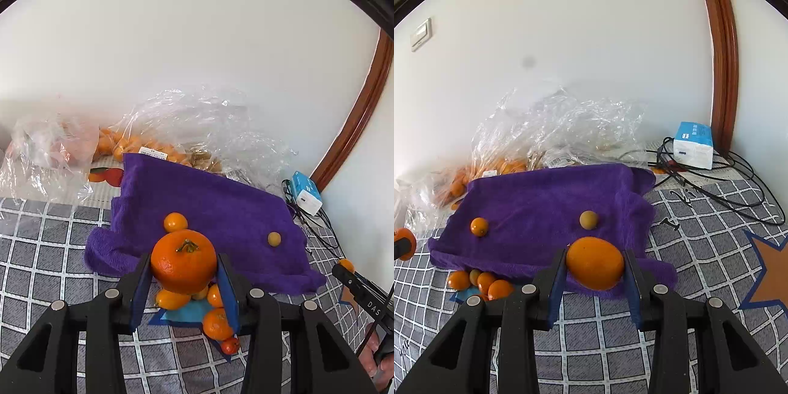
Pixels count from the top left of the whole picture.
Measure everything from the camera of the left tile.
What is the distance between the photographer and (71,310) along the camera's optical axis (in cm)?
5.8

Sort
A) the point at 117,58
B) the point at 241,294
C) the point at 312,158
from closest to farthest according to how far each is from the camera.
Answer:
the point at 241,294
the point at 117,58
the point at 312,158

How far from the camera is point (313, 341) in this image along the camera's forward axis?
0.043 meters

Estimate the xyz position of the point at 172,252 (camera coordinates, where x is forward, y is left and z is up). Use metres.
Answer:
(0.100, 0.013, -0.031)

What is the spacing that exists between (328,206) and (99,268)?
30.09 inches

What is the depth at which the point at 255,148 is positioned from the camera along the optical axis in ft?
1.405

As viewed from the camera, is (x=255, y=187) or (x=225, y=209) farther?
(x=255, y=187)

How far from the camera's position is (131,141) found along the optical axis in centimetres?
34.3

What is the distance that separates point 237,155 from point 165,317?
37.1cm

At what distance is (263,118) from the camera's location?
17.98 inches

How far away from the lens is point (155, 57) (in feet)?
0.994

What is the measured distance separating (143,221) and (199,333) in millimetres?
170

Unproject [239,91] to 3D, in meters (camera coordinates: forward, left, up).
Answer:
(0.394, -0.106, 0.258)

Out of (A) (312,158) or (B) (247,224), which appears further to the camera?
(A) (312,158)

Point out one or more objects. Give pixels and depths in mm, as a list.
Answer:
- plastic bags [153,153]: 350 mm

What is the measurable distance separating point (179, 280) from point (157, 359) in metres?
0.135

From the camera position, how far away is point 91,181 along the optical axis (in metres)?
0.284

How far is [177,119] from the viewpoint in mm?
373
